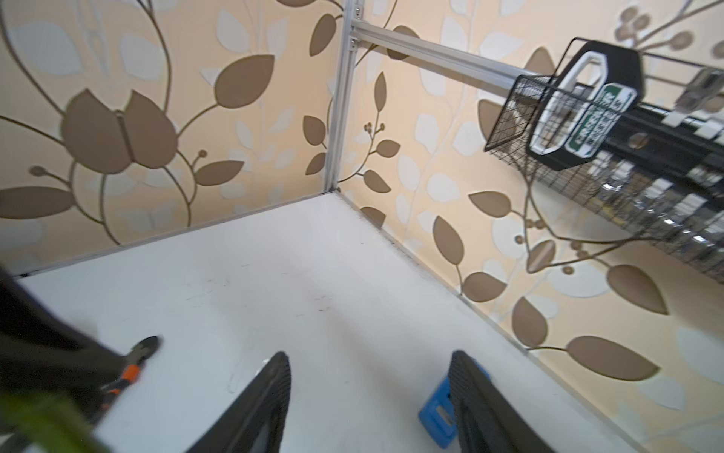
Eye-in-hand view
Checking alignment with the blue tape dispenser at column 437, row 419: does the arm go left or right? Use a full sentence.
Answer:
From the hand's current position, the blue tape dispenser at column 437, row 419 is to the right.
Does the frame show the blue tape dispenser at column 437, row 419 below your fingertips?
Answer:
Yes.
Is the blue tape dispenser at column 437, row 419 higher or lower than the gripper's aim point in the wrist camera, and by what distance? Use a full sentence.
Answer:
In end-effector coordinates, the vertical delta from the gripper's pointing axis to the blue tape dispenser at column 437, row 419 is 0.306m down.
